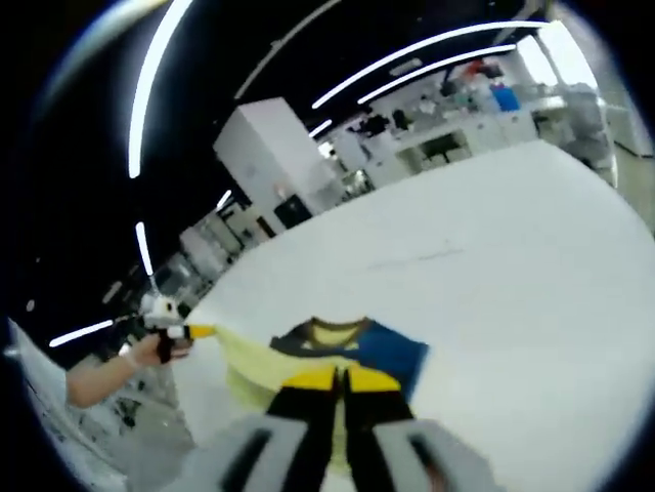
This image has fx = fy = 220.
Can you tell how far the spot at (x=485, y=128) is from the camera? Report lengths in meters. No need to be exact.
1.34

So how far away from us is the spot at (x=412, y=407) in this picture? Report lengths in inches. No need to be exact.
8

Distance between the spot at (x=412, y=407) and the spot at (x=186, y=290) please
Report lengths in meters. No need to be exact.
5.87

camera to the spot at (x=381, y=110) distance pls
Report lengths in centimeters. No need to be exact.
493

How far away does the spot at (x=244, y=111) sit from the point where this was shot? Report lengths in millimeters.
2218

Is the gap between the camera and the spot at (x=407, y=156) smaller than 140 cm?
no

